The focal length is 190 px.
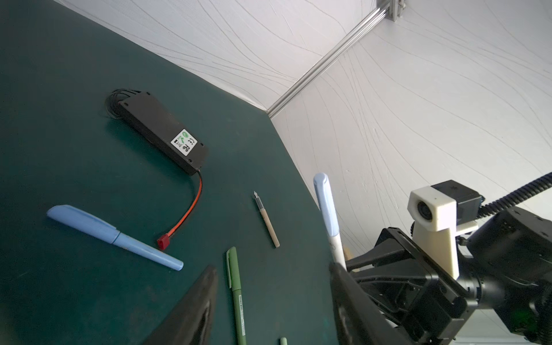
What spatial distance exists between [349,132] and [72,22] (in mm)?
759

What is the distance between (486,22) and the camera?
566 mm

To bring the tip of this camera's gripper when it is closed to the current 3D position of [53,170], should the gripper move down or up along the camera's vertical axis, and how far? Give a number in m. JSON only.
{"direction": "up", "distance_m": 0.047}

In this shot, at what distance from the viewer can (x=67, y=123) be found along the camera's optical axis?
0.761ft

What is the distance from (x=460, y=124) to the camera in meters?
0.583

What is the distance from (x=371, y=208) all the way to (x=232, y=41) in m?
0.671

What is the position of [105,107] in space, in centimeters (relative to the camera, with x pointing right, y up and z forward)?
(-24.2, 7.8, 28.0)

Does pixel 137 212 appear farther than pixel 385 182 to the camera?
No

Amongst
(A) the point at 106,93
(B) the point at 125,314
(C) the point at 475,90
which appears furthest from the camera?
(C) the point at 475,90

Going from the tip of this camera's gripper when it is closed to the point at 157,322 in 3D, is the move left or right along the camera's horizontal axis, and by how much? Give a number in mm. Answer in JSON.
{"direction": "left", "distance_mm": 118}

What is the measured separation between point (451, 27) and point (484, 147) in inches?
14.22

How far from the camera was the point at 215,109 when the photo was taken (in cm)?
52.4

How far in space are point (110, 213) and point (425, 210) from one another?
1.101ft

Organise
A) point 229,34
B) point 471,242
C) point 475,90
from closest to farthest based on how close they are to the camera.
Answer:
point 471,242
point 229,34
point 475,90

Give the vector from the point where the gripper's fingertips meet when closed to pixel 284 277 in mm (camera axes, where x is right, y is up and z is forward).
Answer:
(25, -156, 291)

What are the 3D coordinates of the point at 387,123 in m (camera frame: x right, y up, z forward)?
(0.404, 0.139, 0.679)

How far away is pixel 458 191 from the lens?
0.597 feet

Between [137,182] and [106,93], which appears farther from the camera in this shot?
[106,93]

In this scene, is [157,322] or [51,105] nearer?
[157,322]

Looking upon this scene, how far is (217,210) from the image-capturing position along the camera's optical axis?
0.343 metres

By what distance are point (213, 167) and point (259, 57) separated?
15.87 inches

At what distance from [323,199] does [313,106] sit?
0.716m

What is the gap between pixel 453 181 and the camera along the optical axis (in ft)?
0.635

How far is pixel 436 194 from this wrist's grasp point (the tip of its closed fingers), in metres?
0.185

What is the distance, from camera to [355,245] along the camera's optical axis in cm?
70.9

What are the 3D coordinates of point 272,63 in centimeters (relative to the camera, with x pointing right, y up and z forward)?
(0.1, 32.9, 66.6)

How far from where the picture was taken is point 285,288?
14.65 inches
